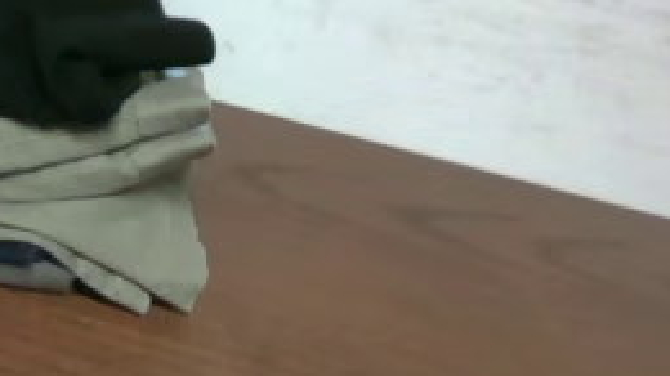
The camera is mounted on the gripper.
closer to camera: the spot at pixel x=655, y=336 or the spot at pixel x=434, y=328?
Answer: the spot at pixel x=434, y=328
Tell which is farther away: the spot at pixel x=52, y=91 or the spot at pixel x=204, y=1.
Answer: the spot at pixel x=204, y=1
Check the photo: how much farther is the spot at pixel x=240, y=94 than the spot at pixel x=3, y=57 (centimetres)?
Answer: about 27.0 centimeters
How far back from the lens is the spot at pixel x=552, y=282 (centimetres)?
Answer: about 55.7 centimeters
